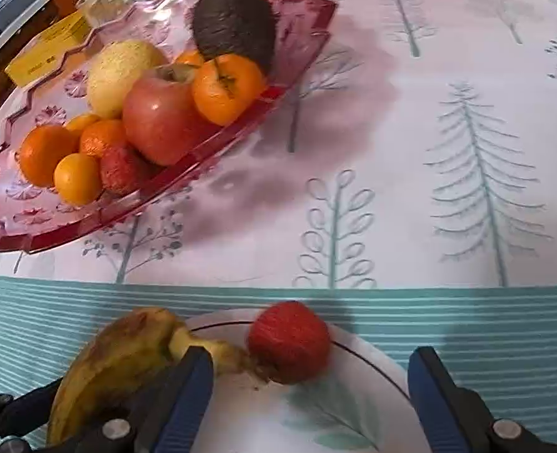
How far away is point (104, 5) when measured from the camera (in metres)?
0.405

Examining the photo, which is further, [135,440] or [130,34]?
[130,34]

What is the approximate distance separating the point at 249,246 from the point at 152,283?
0.198 ft

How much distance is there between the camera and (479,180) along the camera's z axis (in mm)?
181

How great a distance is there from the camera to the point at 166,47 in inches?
12.14

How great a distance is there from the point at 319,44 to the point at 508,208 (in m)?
0.123

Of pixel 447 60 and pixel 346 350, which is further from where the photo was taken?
pixel 447 60

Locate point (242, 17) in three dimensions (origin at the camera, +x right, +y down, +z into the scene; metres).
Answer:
(-0.024, -0.129, 0.210)

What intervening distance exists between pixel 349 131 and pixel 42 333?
23.9 cm

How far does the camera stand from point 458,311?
0.150 meters

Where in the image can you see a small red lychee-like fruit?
(289, 341)

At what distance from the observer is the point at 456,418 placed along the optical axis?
0.238 ft

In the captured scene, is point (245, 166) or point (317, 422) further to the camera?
point (245, 166)

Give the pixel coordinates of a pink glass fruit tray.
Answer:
[15,223]

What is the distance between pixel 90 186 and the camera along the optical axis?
219 millimetres

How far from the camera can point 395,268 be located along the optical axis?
0.557 ft

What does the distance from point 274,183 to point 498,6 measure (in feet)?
0.900

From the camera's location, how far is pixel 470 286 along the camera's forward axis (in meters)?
0.154

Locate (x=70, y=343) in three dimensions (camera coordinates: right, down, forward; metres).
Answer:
(-0.130, 0.069, 0.203)
